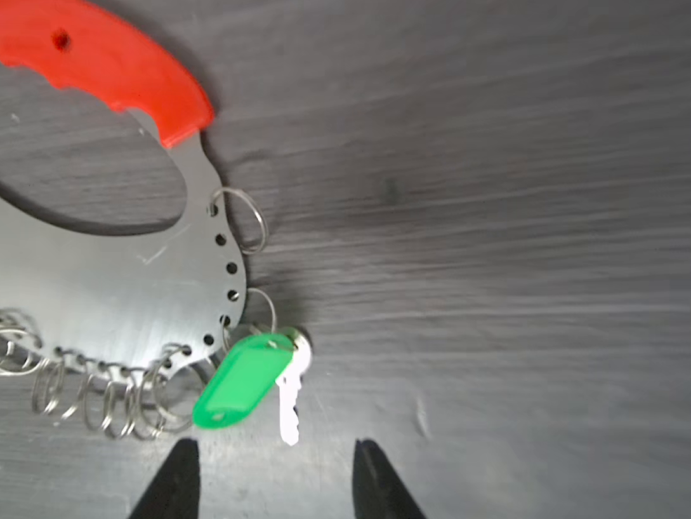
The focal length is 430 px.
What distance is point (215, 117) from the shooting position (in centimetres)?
13.4

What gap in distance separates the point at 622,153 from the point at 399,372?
0.286 ft

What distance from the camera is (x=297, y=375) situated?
0.151 meters

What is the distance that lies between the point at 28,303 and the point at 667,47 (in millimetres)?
224

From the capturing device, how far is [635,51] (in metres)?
0.123

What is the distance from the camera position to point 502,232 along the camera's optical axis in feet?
0.445

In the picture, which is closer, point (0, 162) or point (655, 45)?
point (655, 45)

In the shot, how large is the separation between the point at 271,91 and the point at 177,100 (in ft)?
0.102

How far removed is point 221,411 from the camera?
144 millimetres

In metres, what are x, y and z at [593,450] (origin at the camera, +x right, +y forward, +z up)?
(0.072, 0.147, -0.052)

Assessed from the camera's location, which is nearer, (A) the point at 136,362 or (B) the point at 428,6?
(B) the point at 428,6

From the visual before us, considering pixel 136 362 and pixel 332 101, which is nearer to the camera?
pixel 332 101

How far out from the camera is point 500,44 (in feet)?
0.408

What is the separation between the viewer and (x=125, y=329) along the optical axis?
0.502 feet

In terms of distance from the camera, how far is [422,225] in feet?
0.450

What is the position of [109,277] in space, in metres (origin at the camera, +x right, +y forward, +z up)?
(-0.089, 0.149, -0.006)

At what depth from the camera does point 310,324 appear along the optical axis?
14.7 cm

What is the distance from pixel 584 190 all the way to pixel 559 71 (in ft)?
0.105

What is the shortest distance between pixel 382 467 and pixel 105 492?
0.145m

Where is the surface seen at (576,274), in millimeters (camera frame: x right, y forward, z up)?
(65, 137, -3)

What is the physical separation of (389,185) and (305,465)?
0.097 metres
